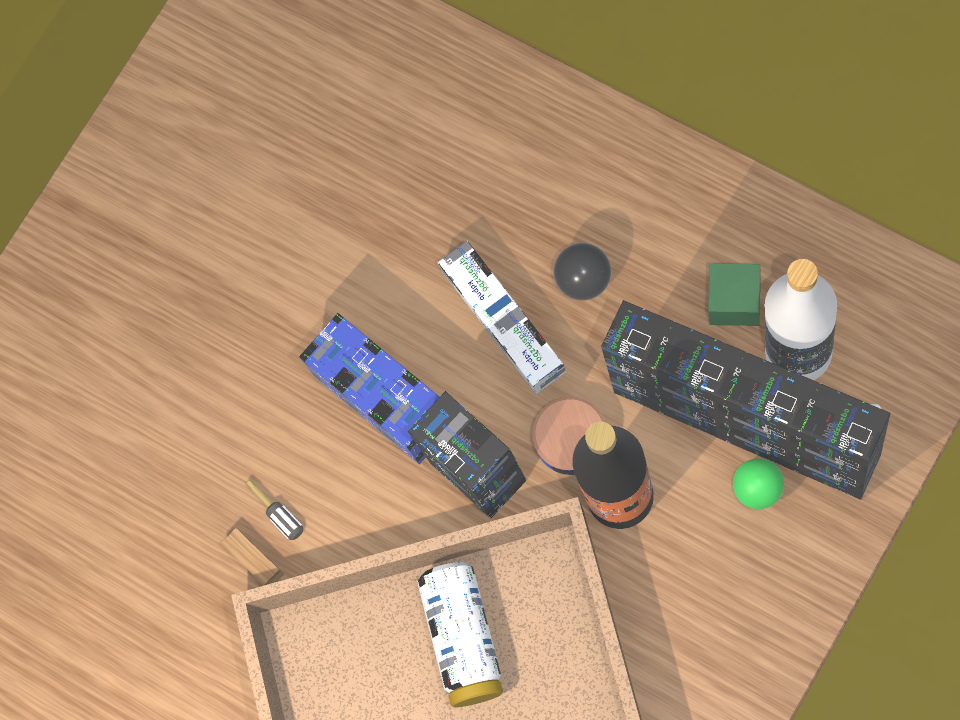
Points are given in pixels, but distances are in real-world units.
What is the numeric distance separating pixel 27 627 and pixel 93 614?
7.9 centimetres

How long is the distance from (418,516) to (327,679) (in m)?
0.211

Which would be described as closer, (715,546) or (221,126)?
(715,546)

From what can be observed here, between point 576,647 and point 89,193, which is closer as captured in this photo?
point 576,647

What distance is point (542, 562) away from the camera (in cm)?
243.3

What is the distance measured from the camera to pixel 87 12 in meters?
3.633

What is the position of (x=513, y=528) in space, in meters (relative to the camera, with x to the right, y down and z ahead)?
(0.037, 0.186, 2.378)

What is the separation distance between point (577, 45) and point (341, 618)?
1.365 m

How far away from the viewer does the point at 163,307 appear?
2575 millimetres

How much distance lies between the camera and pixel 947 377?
2.432 m

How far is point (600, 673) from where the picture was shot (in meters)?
2.393

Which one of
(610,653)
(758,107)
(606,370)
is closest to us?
(610,653)

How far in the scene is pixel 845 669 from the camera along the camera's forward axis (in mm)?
3191

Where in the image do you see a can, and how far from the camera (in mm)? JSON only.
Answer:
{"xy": [563, 431], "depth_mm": 2437}

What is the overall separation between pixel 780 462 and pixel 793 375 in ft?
0.646

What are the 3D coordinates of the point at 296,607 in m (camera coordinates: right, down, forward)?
(-0.209, 0.282, 2.456)

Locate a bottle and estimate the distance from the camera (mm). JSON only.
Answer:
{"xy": [800, 321], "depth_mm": 2250}

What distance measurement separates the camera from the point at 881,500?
2.405 metres

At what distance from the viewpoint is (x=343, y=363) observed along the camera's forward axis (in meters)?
2.427
